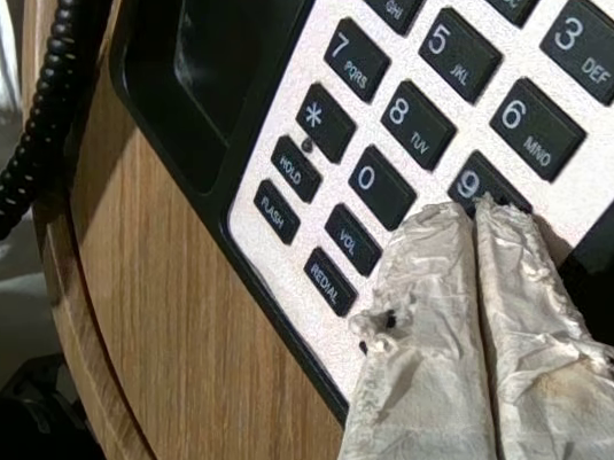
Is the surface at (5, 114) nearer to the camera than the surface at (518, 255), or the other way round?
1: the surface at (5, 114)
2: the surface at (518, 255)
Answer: 2
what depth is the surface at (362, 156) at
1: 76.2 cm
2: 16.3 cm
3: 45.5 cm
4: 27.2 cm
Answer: 2
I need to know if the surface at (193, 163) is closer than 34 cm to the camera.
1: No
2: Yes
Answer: 2
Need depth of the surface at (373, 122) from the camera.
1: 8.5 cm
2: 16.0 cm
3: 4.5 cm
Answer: 2
